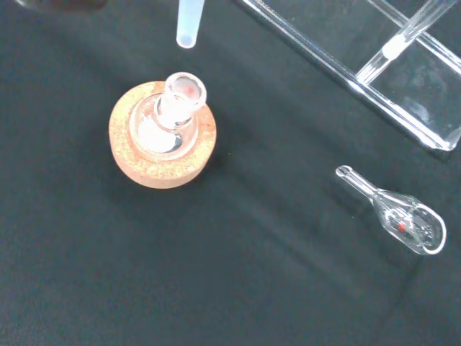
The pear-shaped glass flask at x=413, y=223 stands 2.8 centimetres high.
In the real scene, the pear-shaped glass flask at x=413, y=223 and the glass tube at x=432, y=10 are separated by 18.7 centimetres, point to point.
